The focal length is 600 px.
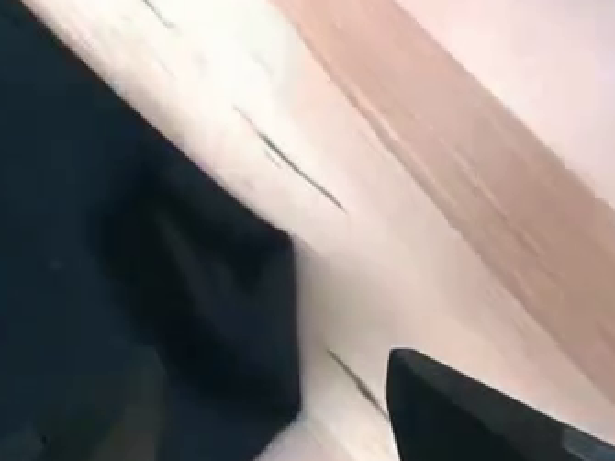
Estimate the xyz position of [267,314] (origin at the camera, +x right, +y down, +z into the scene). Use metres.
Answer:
(-0.012, 0.024, 0.167)

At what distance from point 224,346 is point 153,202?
0.156 ft

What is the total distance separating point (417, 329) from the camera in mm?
158

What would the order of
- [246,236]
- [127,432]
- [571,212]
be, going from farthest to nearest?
[246,236], [571,212], [127,432]

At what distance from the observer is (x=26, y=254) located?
18.8 cm

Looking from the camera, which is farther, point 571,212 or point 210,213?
point 210,213

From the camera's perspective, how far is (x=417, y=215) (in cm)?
15.8

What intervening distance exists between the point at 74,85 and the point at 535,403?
158 mm

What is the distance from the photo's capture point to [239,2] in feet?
0.556

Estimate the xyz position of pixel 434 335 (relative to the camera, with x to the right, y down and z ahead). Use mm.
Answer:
(32, 27, 157)

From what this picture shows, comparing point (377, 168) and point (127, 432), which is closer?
point (127, 432)

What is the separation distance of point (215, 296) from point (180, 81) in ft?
0.211

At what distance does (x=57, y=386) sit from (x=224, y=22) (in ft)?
0.418

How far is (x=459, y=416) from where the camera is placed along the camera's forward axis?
82 millimetres

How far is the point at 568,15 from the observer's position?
0.483ft

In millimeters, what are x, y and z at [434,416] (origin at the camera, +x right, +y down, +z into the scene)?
(18, 27, 89)

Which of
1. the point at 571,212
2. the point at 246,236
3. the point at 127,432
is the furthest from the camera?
the point at 246,236

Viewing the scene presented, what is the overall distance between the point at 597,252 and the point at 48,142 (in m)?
0.157

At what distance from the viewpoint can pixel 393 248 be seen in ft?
0.523

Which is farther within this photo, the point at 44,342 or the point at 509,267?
the point at 44,342

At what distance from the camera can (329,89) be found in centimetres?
16.3

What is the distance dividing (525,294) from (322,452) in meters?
0.068

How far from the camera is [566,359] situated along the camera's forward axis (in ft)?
0.489
